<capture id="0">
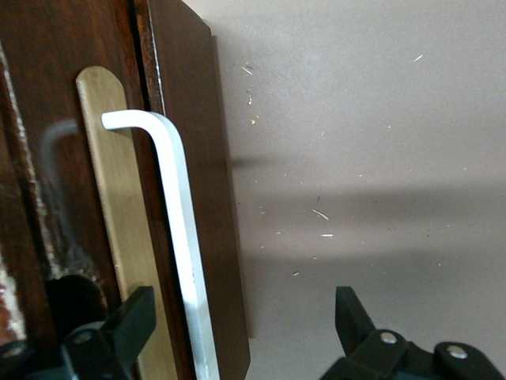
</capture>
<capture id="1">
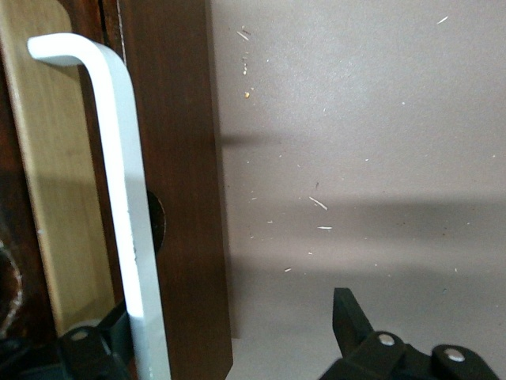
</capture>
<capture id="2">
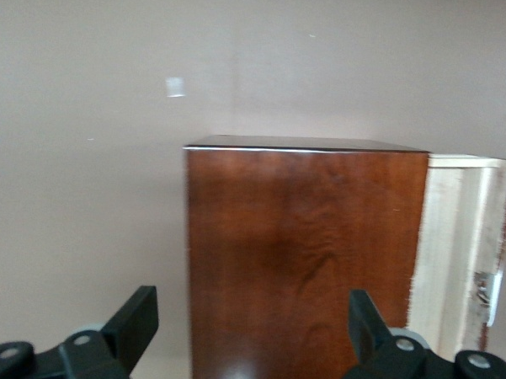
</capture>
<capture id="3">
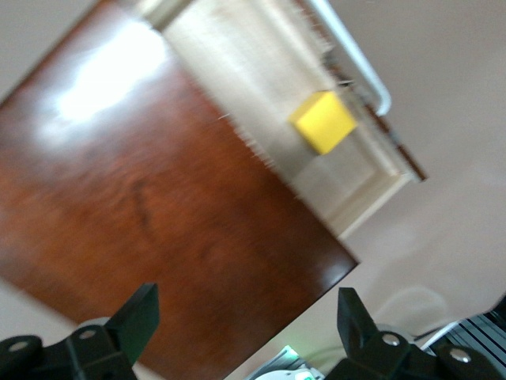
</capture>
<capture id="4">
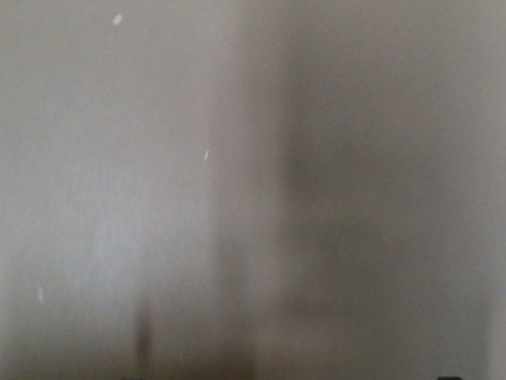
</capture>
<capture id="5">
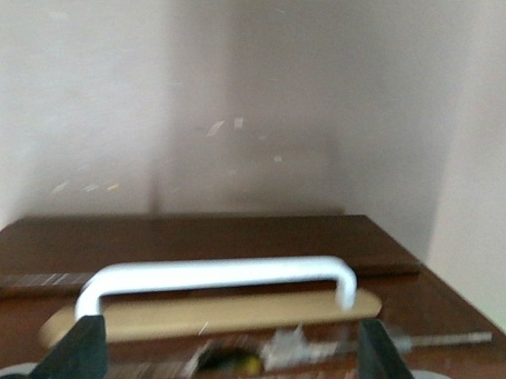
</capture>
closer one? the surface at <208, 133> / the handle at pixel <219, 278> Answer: The handle at pixel <219, 278>
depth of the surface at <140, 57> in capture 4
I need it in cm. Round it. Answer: ~35 cm
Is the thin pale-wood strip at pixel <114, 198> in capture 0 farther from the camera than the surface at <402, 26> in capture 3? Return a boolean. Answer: False
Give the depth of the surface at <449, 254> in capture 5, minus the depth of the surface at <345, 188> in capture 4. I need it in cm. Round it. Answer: 12 cm
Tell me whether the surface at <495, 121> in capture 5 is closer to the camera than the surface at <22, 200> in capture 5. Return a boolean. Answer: False
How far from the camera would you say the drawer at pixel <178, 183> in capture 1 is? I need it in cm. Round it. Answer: ~19 cm
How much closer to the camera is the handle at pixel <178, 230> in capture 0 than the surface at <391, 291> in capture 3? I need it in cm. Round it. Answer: 49 cm
